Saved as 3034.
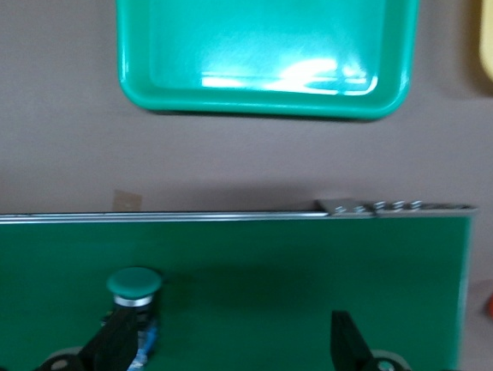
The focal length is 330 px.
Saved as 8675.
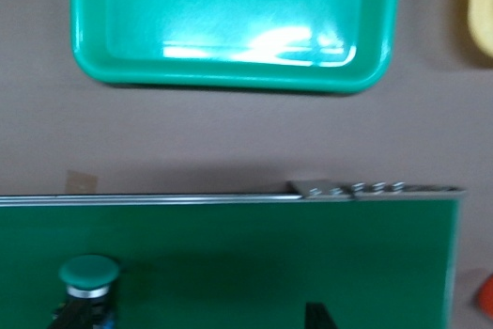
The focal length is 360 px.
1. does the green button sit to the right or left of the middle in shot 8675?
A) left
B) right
A)
